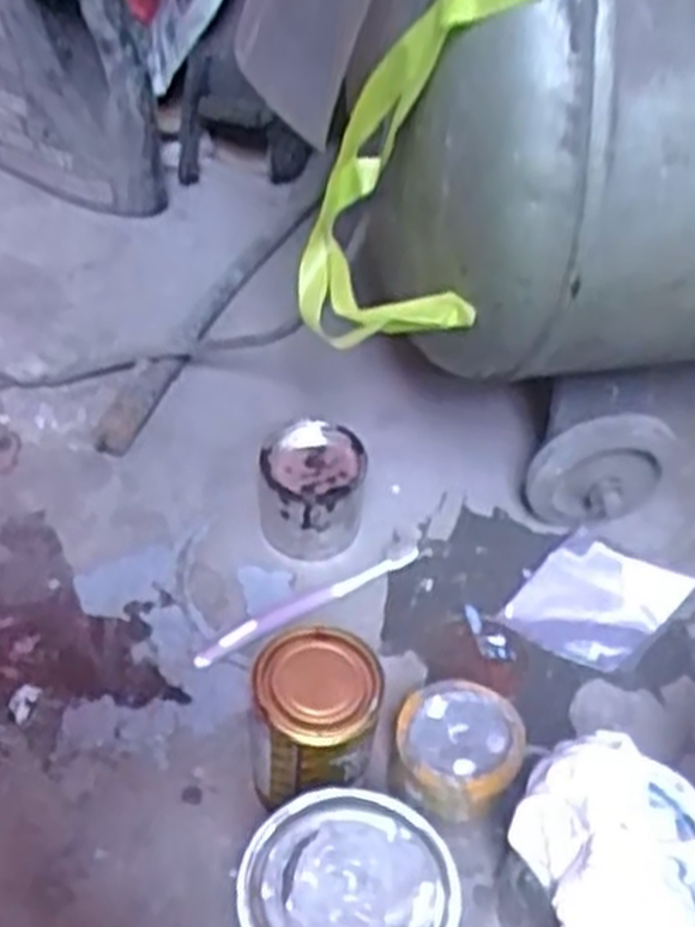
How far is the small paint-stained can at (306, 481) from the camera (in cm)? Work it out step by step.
Edges: (310, 417), (310, 562)
True size parallel to the image plane ≈ 10.4 cm
Size in pixels = 562 - 417 = 145 px
Focal length ≈ 1080 px
Distance = focal length * true size / size in pixels = 1080 * 10.4 / 145 = 77.5 cm
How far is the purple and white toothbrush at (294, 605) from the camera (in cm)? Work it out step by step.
Edges: (194, 661), (418, 547)
True size parallel to the image plane ≈ 17.7 cm
Size in pixels = sqrt((418 - 194)^2 + (661 - 547)^2) = 251 px
Distance = focal length * true size / size in pixels = 1080 * 17.7 / 251 = 76.2 cm
